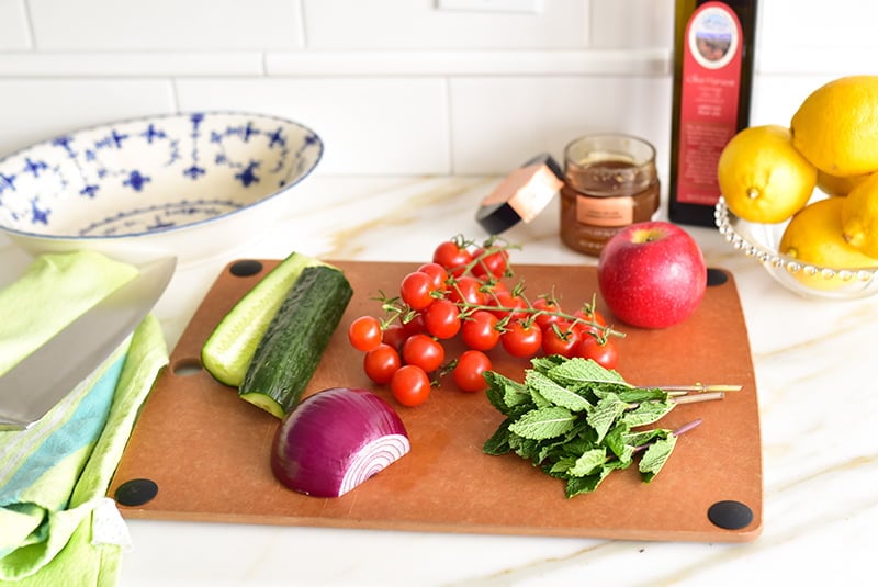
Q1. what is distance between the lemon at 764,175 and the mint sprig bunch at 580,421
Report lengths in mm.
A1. Around 250 mm.

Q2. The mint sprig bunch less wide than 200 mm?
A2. yep

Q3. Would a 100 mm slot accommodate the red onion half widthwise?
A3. yep

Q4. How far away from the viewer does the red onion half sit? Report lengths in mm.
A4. It's roughly 1009 mm from the lens.

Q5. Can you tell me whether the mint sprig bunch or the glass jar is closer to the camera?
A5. The mint sprig bunch sits closer.

